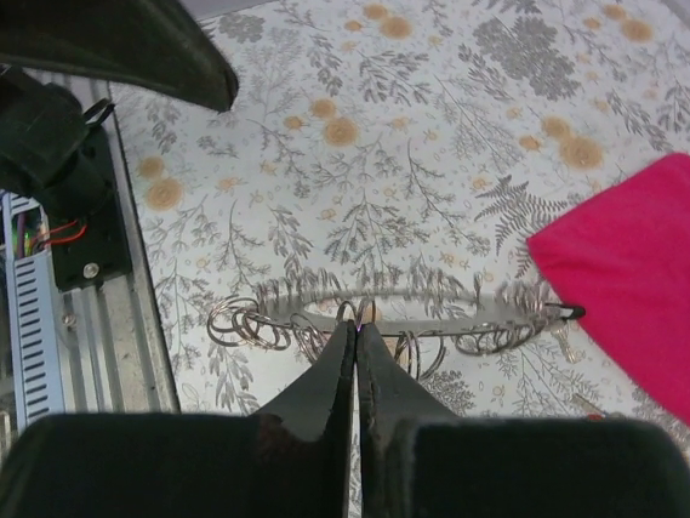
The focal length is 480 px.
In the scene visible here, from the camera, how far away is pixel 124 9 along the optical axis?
0.382 ft

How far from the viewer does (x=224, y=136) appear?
540 mm

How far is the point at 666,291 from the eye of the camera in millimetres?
417

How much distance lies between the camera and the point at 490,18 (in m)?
0.61

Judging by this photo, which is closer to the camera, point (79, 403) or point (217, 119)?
point (79, 403)

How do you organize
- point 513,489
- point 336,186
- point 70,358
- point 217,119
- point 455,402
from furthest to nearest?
point 217,119, point 336,186, point 70,358, point 455,402, point 513,489

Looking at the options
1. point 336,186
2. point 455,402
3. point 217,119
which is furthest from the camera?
point 217,119

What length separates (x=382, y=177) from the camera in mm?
505

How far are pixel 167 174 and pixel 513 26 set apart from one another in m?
0.46

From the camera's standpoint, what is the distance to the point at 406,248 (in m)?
0.47

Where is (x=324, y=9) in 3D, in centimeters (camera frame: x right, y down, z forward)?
(-2.7, -32.7, 62.9)

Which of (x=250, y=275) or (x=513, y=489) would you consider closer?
(x=513, y=489)

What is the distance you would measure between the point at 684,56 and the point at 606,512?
0.72 m

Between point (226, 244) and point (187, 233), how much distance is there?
0.04 meters

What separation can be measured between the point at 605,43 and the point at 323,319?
1.620 ft

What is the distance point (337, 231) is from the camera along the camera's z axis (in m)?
0.48

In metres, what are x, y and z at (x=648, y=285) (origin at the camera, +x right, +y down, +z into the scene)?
(0.277, 0.024, 0.420)

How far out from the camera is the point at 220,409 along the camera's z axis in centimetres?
40.7

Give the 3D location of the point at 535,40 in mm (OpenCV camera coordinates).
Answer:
(238, -273, 588)

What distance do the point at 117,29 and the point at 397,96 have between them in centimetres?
46.7

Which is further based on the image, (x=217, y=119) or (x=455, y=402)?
(x=217, y=119)

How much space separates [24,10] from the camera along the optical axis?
13.2 centimetres

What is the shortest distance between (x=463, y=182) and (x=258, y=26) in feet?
1.13
